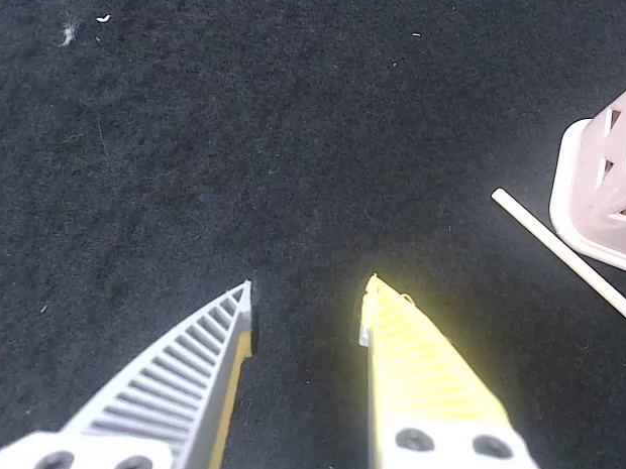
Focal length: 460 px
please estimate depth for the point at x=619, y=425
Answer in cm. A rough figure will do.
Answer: 19 cm
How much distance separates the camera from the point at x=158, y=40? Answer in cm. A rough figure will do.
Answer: 22 cm
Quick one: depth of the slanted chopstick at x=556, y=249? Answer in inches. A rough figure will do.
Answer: 8 in
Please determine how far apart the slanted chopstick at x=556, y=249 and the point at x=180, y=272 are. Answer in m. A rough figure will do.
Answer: 0.16 m
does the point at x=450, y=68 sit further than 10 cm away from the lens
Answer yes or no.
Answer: Yes
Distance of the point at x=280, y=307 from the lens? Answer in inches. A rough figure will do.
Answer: 7 in
